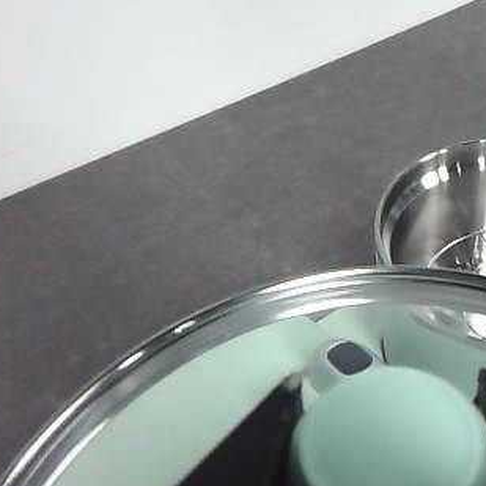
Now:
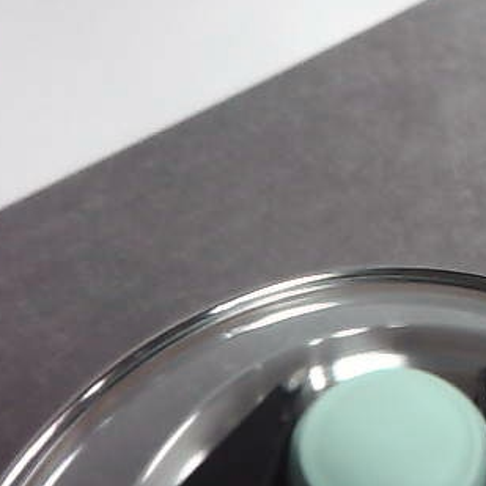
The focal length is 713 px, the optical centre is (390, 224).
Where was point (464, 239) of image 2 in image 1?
out of view
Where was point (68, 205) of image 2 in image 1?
[300, 92]
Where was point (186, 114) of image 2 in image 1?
[378, 37]
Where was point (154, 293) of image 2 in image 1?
[358, 151]
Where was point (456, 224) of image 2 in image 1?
out of view
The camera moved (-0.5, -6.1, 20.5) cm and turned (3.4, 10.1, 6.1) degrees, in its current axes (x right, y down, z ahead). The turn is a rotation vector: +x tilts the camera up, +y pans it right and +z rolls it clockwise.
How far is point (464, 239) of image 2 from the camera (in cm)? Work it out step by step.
Same point in image 1: out of view, so can't triangulate
Estimated depth ≈ 48.1 cm
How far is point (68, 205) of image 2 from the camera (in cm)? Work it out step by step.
Same point in image 1: (300, 92)
Lens distortion: small
Corrected for the turn = (300, 92) rotated by (-3.4, -10.1, -6.1) degrees = (158, 148)
Disparity in x = 158 - 68 = 90 px
Pixels from centre = 158 - 390 = -232 px
Depth = (focal length · move right - pixels from centre · move ahead) / disparity = (713 · (-0.5) - (-232) · 20.5) / 90 = (-356.5 - (-4756)) / 90 = 4399.5 / 90 = 48.9 cm
